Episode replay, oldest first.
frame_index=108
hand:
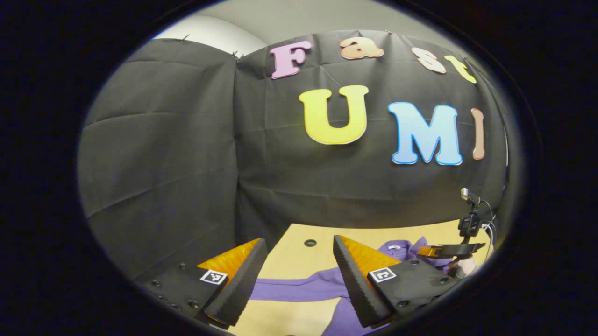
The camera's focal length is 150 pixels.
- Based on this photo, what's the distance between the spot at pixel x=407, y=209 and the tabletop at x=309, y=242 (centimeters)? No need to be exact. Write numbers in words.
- Fifty-five centimetres
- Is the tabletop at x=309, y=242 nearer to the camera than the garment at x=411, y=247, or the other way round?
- The garment
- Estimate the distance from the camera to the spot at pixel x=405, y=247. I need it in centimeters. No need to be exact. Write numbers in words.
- Forty-six centimetres
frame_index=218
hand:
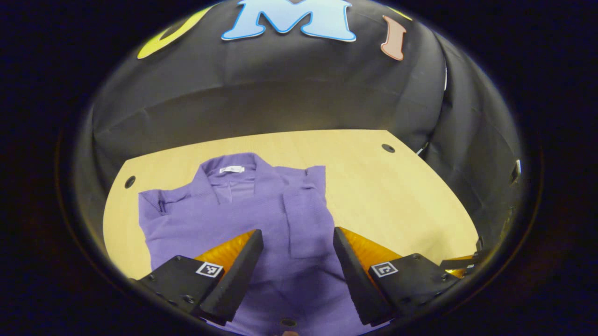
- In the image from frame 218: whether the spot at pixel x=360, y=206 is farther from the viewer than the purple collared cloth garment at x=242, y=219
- Yes
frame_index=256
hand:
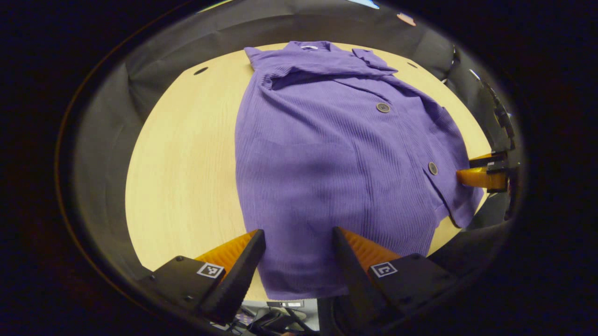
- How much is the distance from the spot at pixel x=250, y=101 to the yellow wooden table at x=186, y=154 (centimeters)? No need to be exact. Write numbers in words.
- Fourteen centimetres
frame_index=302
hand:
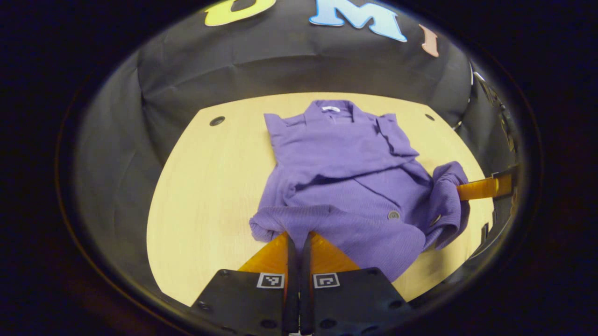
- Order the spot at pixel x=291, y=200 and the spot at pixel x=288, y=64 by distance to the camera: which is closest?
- The spot at pixel x=291, y=200
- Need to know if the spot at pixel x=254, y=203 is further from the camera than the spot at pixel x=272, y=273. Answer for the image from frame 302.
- Yes
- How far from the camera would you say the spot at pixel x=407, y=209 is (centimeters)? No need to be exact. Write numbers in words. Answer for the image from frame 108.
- Sixty-one centimetres
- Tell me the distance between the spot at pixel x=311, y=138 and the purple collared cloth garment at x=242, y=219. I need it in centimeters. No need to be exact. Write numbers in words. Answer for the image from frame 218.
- Thirty-six centimetres
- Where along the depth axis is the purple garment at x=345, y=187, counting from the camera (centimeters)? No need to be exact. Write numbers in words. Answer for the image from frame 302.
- Twenty-six centimetres
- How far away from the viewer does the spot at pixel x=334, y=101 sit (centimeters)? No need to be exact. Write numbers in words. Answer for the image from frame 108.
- Seventy-one centimetres
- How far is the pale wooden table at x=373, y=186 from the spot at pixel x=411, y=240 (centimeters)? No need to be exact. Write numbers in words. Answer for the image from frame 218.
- Eighteen centimetres
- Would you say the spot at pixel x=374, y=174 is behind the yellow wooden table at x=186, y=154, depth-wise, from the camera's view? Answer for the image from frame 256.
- No
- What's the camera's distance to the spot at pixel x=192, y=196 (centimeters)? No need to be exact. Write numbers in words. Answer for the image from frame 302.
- Twenty-seven centimetres
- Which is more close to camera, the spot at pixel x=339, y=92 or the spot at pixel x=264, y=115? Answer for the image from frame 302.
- The spot at pixel x=264, y=115
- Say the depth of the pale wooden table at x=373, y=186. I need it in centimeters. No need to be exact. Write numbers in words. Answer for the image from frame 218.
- Thirty-two centimetres
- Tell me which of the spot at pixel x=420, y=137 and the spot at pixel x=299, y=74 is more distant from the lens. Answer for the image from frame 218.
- The spot at pixel x=420, y=137
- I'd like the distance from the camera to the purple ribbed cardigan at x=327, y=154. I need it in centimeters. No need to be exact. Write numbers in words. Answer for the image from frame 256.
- Seventeen centimetres
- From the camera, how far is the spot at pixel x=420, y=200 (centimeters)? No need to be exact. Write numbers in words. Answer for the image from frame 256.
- Fourteen centimetres
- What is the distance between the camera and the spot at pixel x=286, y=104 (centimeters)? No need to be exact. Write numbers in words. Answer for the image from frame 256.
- Nineteen centimetres
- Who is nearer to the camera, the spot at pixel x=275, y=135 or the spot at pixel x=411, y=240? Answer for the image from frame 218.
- The spot at pixel x=411, y=240
